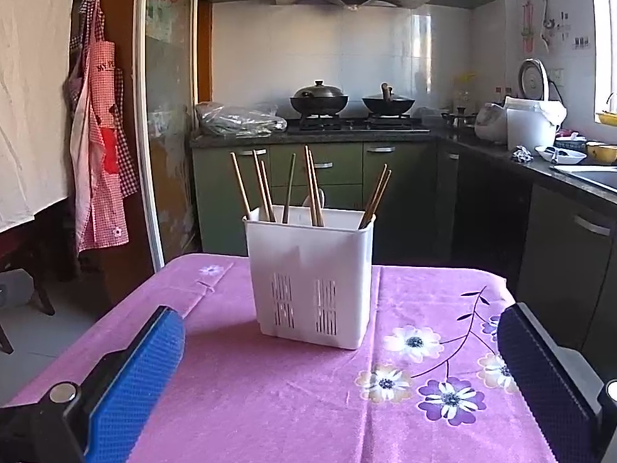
Estimate the white slotted utensil holder's real width, not how big it looks in the image. Measure in millimeters.
Answer:
141 mm
Let me check the distance from the white slotted utensil holder at column 312, row 281 to the pink flowered cloth at column 315, row 444. Measure in millimeters.
Answer:
181 mm
